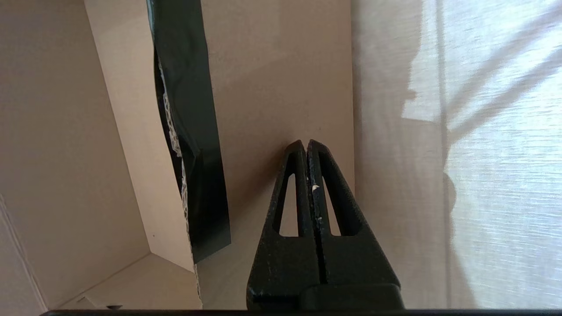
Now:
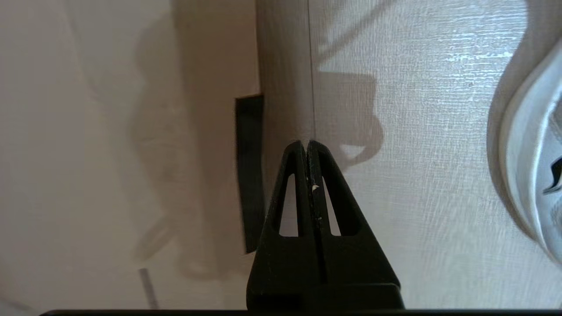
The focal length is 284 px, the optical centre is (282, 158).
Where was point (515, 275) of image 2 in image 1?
out of view
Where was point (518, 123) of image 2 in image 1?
out of view
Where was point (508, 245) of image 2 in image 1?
out of view
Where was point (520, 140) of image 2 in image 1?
out of view
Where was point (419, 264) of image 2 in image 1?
out of view
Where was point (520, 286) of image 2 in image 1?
out of view
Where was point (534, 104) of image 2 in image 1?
out of view
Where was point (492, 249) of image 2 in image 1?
out of view
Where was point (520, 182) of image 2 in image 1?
out of view
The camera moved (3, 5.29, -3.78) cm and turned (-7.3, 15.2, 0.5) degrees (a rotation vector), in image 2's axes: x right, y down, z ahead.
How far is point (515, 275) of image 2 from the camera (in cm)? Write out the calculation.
Same point in image 1: out of view, so can't triangulate
Depth ≈ 24.2 cm
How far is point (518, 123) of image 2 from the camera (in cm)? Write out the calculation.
Same point in image 1: out of view, so can't triangulate
Depth ≈ 16.8 cm
